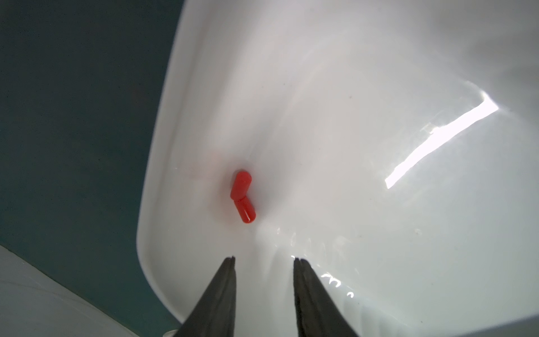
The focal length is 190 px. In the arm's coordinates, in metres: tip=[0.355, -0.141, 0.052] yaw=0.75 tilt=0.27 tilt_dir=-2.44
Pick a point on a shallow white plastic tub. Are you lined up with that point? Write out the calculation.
Shallow white plastic tub: at (371, 106)
Spot straight below the gripper: (282, 218)
Error right in the image ≈ 0.039 m
Error up in the image ≈ 0.071 m
Image right, in the arm's axes = (cos(yaw), sin(yaw)) = (cos(0.75), sin(0.75)) = (0.732, 0.682)
Image up, in the arm's axes = (-sin(yaw), cos(yaw)) = (-0.682, 0.732)
Move = error right * image right + error up * image up = 0.039 * (0.732, 0.682) + 0.071 * (-0.682, 0.732) = (-0.020, 0.079) m
New position = tip + move = (0.355, -0.141) + (-0.020, 0.079) = (0.335, -0.062) m
Distance to move = sqrt((-0.020)^2 + 0.079^2) = 0.081 m
Lined up (within 0.02 m)? 0.081 >= 0.02, so no
